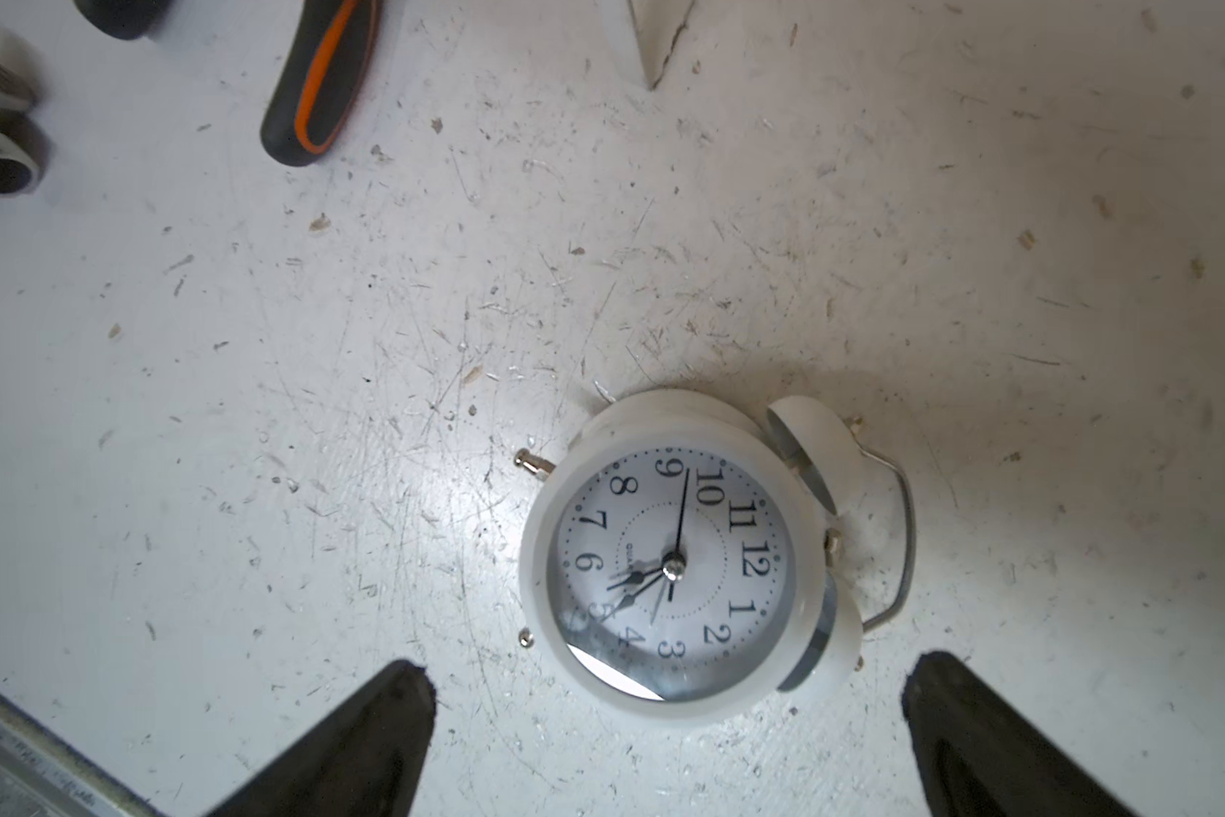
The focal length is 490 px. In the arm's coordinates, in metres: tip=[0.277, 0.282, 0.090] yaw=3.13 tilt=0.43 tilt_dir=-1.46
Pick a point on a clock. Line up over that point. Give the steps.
Clock: pixel (690, 610)
Going straight down, the gripper lands at: (671, 596)
Error right in the image ~ 0.005 m
Error up in the image ~ -0.003 m
Image right, in the arm's axes = (cos(yaw), sin(yaw)) = (cos(3.13), sin(3.13)) = (-1.000, 0.012)
Image up, in the arm's axes = (-sin(yaw), cos(yaw)) = (-0.012, -1.000)
Move = error right * image right + error up * image up = 0.005 * (-1.000, 0.012) + (-0.003) * (-0.012, -1.000) = (-0.005, 0.003) m
New position = tip + move = (0.277, 0.282) + (-0.005, 0.003) = (0.272, 0.285) m
Distance to move = sqrt((-0.005)**2 + 0.003**2) = 0.006 m
Lined up to begin with (within 0.02 m)? 0.006 < 0.02, so yes
